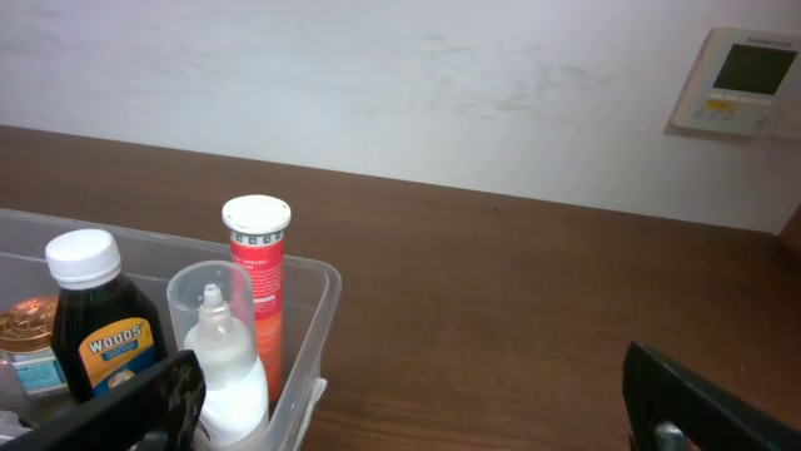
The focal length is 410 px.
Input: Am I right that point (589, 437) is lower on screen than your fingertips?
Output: Yes.
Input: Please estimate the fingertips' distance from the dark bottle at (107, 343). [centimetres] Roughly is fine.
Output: 21 centimetres.
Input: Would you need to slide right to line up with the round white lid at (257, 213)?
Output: No.
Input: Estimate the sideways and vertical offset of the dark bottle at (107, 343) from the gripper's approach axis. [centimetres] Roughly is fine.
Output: Left: 16 centimetres, down: 8 centimetres.
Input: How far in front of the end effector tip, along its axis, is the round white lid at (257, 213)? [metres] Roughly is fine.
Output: 0.12 metres.
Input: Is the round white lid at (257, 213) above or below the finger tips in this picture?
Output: Above.
